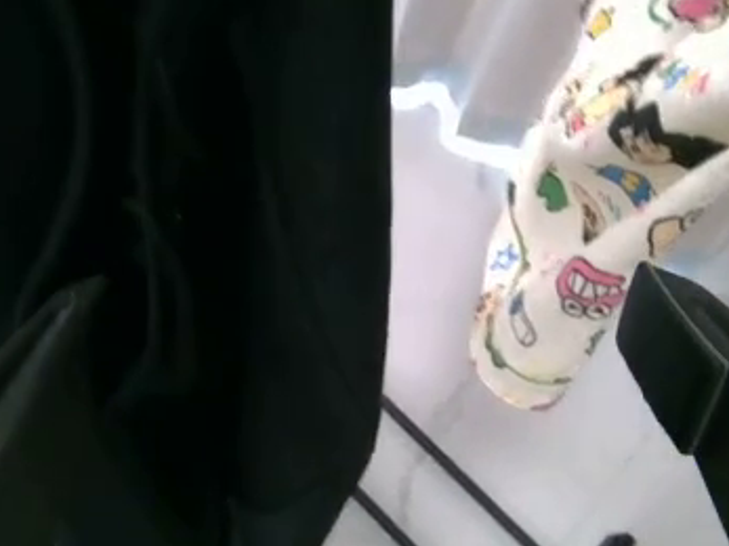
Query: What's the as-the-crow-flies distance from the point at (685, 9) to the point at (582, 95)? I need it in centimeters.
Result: Approximately 8 cm
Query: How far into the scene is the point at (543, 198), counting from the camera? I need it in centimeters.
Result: Approximately 53 cm
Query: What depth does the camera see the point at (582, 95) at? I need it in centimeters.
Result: Approximately 47 cm
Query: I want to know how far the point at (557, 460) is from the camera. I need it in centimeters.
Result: Approximately 115 cm
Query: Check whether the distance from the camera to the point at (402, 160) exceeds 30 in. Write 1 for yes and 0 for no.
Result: 1
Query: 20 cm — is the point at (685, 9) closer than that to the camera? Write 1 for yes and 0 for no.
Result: 0
